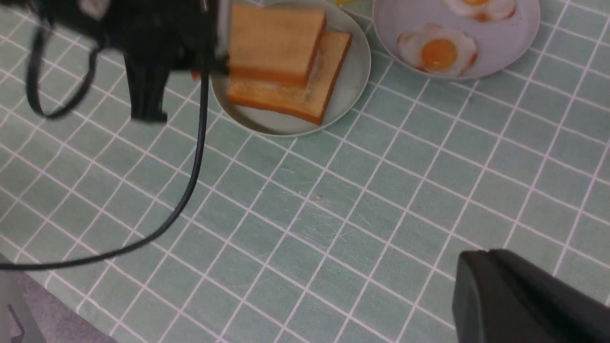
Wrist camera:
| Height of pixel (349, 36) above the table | 0.9 inches |
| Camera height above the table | 16.9 inches |
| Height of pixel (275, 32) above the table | 2.3 inches |
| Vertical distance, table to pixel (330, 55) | 1.1 inches |
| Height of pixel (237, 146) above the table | 0.0 inches |
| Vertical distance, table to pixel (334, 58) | 1.0 inches |
